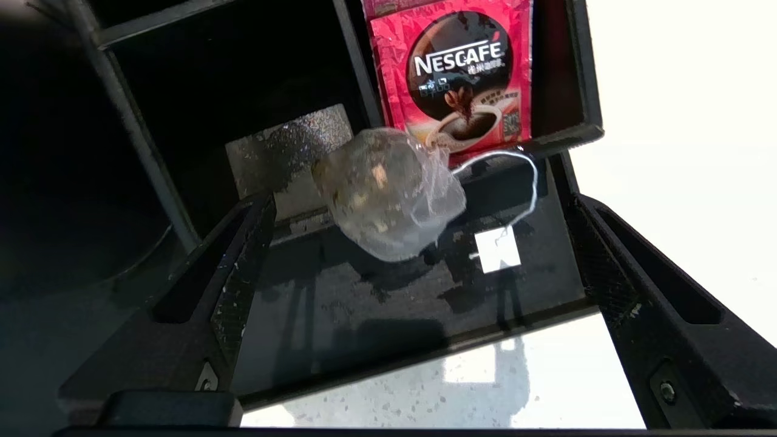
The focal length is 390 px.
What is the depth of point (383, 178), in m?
0.13
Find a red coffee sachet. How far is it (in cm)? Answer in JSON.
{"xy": [458, 73], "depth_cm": 16.8}
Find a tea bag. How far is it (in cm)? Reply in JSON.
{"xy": [388, 193], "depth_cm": 12.7}
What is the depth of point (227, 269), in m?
0.09
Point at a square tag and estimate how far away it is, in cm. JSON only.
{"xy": [498, 249], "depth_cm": 21.2}
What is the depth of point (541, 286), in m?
0.21
